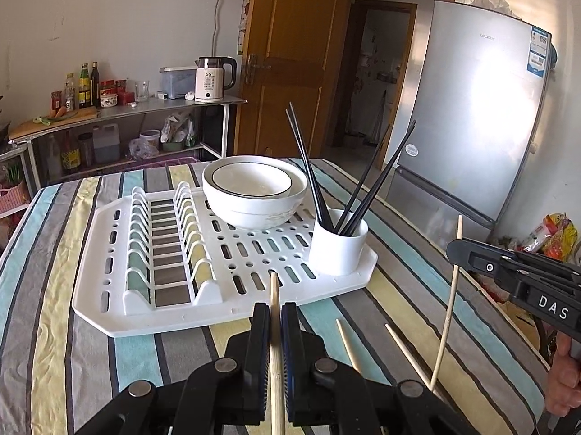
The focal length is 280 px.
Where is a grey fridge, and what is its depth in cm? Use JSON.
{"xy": [477, 110], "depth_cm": 70.7}
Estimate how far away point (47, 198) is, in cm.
42.7
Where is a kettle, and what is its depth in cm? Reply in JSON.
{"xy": [211, 85], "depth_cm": 118.4}
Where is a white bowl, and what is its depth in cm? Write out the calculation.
Position in the image: (256, 213)
Edge pixels: (203, 190), (304, 195)
Size in pixels = sqrt((304 - 203)^2 + (195 - 190)^2) = 101 px
Real size ≈ 13.9 cm
Distance = focal length * real size / size in pixels = 280 * 13.9 / 101 = 38.5 cm
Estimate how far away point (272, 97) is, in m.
1.54
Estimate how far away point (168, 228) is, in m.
0.39
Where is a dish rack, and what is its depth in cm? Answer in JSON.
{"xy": [161, 266], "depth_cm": 32.4}
